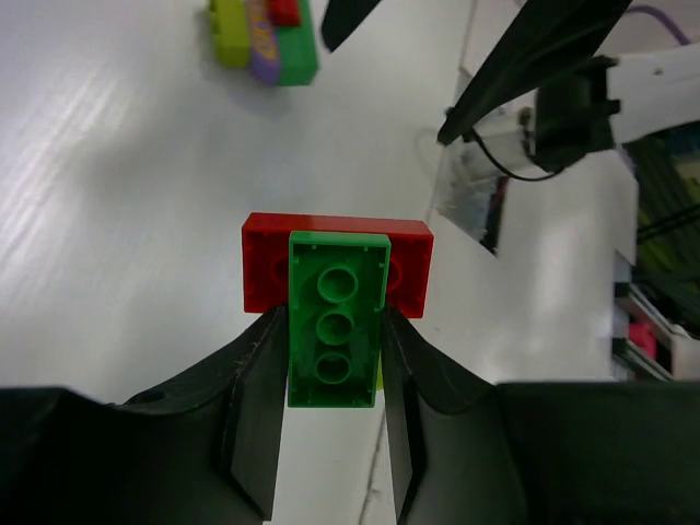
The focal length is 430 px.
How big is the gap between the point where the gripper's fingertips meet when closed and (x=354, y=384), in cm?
2.5

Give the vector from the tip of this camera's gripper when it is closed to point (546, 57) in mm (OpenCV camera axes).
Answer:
(90, -108, 36)

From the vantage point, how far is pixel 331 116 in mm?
388

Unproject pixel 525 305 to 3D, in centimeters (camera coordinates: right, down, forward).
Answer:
(22.7, 5.7, 56.7)

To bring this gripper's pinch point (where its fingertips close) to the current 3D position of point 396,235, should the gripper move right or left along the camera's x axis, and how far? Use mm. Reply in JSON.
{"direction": "right", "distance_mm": 21}

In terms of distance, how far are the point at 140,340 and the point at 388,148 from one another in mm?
289

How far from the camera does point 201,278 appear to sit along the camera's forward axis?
296mm

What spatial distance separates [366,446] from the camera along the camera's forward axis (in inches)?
14.74

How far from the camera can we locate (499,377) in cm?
50.9

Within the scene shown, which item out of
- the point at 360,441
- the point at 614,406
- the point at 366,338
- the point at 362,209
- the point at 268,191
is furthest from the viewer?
the point at 362,209

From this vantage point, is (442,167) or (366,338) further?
(442,167)

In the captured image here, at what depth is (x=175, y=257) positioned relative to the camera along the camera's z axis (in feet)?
0.937

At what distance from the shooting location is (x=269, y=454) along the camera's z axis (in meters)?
0.111

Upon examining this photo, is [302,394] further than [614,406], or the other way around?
[302,394]

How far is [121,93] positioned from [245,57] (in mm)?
90

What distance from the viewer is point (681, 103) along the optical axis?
35.2 centimetres

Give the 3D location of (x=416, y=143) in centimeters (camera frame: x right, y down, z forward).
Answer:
(6.7, -12.9, 46.2)

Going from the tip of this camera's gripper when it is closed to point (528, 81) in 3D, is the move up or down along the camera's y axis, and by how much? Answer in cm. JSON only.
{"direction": "up", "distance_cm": 9.9}

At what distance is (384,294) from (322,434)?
0.816 feet

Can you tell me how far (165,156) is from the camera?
0.945ft

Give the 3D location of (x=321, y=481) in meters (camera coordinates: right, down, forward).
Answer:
(-0.026, 0.174, 0.340)

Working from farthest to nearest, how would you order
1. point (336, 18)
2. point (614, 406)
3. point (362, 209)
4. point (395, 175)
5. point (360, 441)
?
point (395, 175) → point (362, 209) → point (360, 441) → point (336, 18) → point (614, 406)

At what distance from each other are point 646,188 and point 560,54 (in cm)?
380.9

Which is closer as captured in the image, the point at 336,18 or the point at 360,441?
the point at 336,18

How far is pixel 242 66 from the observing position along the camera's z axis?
0.323 metres
